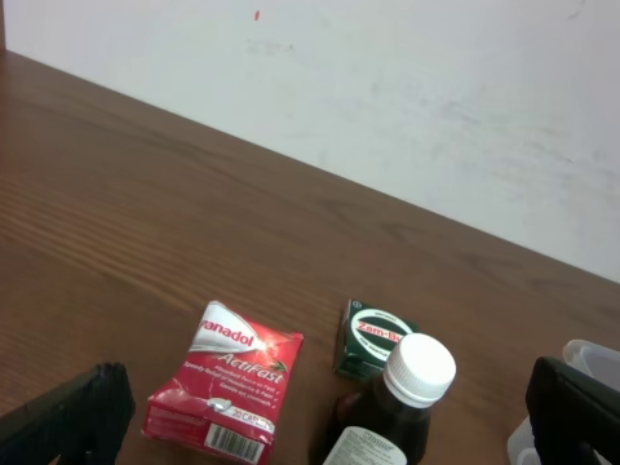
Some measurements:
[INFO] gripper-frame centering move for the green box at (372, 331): right 4.2 cm; down 14.3 cm
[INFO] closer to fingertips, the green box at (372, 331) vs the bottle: bottle
